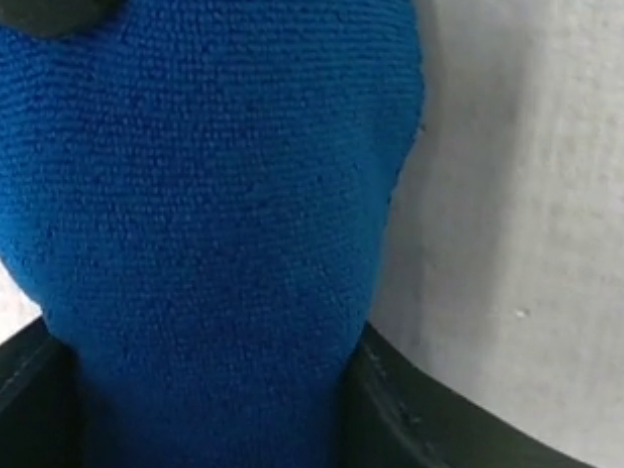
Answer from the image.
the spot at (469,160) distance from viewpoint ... 14.0cm
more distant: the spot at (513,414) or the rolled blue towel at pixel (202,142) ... the spot at (513,414)
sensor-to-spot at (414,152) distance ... 14.2cm
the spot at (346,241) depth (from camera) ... 11.7cm
